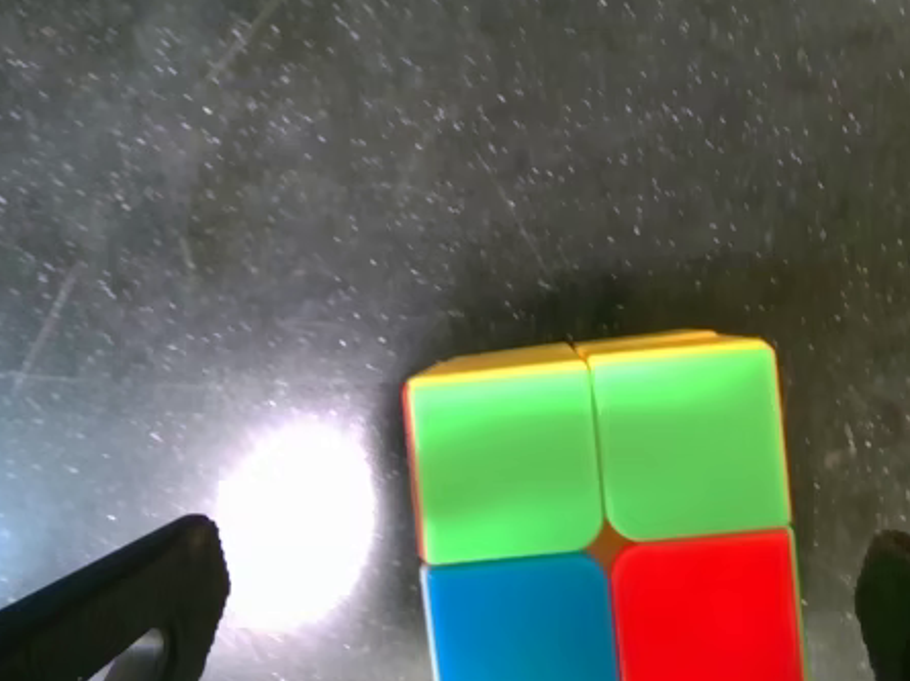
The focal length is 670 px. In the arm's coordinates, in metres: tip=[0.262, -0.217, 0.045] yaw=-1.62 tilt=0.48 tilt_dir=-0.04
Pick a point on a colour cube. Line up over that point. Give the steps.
Colour cube: at (598, 508)
Where the gripper would land: (544, 537)
Error right in the picture ≈ 0.008 m
Error up in the picture ≈ 0.007 m
Picture right, in the arm's axes = (cos(yaw), sin(yaw)) = (cos(-1.62), sin(-1.62)) = (-0.049, -0.999)
Picture up, in the arm's axes = (-sin(yaw), cos(yaw)) = (0.999, -0.049)
Move = error right * picture right + error up * picture up = 0.008 * (-0.049, -0.999) + 0.007 * (0.999, -0.049) = (0.007, -0.008) m
Target = tip + move = (0.262, -0.217) + (0.007, -0.008) = (0.269, -0.225) m
Distance to move = sqrt(0.007^2 + (-0.008)^2) = 0.011 m
Lined up already (within 0.02 m)? 0.011 < 0.02, so yes
